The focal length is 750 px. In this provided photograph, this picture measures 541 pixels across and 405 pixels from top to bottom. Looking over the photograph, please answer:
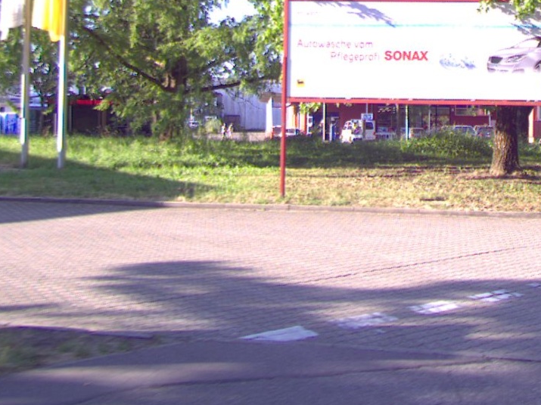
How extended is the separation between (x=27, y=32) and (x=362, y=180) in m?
10.6

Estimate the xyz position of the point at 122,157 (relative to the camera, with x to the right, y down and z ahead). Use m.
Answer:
(-3.13, -0.97, 16.86)

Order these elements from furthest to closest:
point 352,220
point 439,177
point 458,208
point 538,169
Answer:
point 538,169
point 439,177
point 458,208
point 352,220

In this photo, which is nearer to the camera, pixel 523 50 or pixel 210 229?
pixel 210 229

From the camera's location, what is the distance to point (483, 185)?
1353cm

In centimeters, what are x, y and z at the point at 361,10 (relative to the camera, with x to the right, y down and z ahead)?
(145, -295, 1172)

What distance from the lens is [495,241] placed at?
8.64m

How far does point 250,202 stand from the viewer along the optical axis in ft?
38.8

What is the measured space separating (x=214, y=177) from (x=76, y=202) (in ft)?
9.60

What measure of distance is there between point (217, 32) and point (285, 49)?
8.28m

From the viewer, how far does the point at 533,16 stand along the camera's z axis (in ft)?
36.6

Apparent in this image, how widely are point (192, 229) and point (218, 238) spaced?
73 cm

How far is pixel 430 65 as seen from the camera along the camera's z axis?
38.1ft

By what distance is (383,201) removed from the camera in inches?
456

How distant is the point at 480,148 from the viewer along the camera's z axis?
844 inches

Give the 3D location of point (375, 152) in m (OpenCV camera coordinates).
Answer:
(2.81, -1.27, 19.77)

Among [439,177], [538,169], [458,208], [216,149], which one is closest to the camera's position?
[458,208]

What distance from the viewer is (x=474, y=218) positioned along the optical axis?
10535 mm

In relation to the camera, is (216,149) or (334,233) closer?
(334,233)

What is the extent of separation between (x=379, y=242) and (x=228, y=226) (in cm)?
213

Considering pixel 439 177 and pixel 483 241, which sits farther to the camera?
pixel 439 177

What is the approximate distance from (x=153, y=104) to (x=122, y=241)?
9905 mm

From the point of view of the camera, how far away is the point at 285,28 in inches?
472
